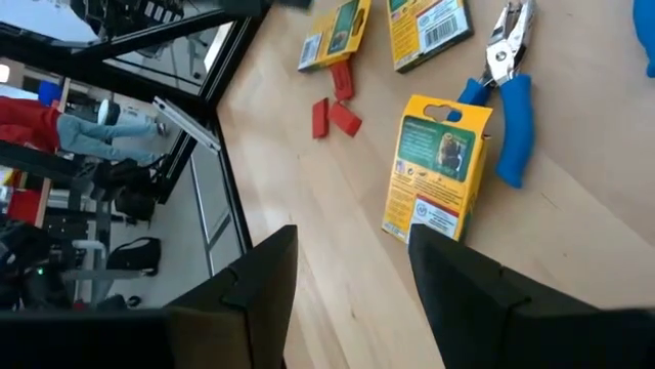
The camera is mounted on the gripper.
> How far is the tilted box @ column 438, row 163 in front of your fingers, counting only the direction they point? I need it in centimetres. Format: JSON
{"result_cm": 12.9}
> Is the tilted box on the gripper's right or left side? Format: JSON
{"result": "right"}
